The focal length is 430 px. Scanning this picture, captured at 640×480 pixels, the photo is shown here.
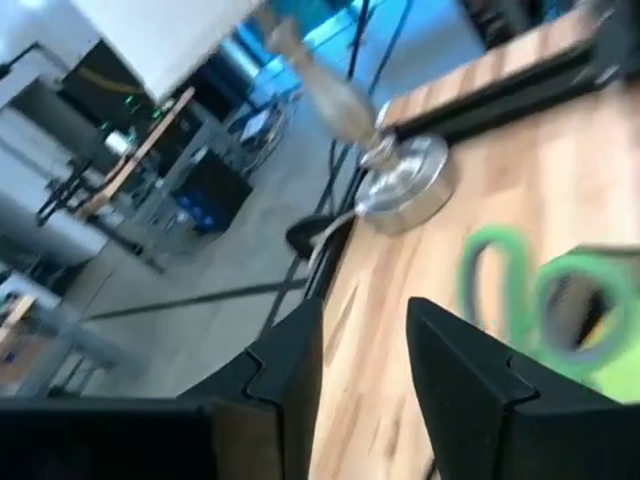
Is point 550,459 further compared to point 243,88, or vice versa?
point 243,88

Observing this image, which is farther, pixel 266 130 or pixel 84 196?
pixel 266 130

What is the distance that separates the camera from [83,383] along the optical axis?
9.400ft

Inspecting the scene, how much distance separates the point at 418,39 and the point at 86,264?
3.800m

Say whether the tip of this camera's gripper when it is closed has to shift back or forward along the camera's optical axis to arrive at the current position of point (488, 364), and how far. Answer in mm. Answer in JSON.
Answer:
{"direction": "back", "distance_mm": 40}

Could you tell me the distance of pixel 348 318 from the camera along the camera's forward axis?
0.473 m

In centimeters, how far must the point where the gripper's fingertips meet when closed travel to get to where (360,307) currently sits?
36.6

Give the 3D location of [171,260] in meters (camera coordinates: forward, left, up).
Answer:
(3.943, 1.349, -0.189)

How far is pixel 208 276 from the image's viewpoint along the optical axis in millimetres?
3167

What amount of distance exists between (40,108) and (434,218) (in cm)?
419.1

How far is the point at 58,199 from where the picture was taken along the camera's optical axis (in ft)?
11.747

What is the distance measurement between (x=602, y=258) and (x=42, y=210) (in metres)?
4.192

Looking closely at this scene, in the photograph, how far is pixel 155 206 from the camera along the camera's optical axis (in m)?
3.714

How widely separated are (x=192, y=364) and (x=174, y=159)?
197.6 cm

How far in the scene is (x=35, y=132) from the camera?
3875 millimetres

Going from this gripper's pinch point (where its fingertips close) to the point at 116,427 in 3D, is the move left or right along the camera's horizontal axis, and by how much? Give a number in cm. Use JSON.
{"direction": "left", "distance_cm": 2.9}

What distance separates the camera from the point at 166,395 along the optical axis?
2.455 m

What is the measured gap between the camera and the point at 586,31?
0.491m

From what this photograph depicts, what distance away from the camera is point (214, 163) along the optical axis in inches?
137.81

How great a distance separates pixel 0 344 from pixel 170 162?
75.21 inches

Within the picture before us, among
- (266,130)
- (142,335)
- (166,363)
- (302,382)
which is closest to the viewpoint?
(302,382)

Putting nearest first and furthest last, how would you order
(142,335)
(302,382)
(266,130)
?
(302,382) < (142,335) < (266,130)

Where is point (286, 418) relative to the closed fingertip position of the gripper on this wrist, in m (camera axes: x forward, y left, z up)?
(-0.048, 0.017, -0.005)

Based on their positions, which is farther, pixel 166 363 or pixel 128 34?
pixel 166 363

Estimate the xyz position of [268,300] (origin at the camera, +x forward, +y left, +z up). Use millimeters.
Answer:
(2371, 280, -333)

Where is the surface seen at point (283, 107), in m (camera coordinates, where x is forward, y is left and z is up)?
(4.552, 0.383, 1.391)

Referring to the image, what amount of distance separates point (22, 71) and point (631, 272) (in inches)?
181.50
